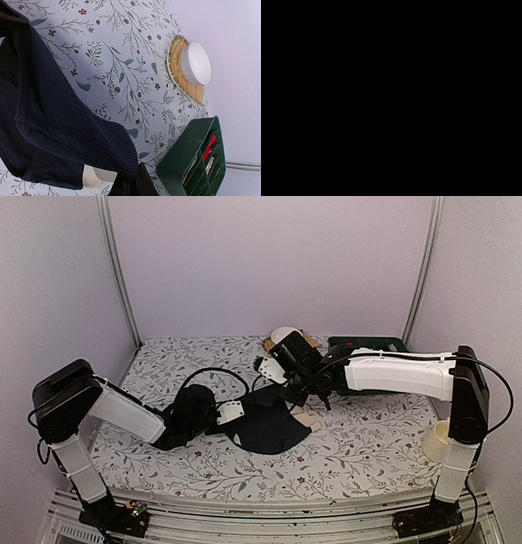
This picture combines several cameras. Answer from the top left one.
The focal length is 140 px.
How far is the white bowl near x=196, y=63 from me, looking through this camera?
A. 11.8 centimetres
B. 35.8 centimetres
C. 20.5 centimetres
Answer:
B. 35.8 centimetres
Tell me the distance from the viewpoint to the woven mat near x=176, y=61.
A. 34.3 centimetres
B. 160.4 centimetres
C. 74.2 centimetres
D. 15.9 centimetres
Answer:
A. 34.3 centimetres
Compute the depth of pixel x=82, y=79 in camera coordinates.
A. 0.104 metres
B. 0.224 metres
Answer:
B. 0.224 metres
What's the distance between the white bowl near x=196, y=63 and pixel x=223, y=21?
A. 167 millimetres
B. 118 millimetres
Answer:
A. 167 millimetres
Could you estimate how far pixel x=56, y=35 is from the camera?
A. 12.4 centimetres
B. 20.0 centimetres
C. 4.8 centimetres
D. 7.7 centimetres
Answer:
B. 20.0 centimetres
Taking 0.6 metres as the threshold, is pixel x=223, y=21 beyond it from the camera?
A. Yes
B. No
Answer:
B. No
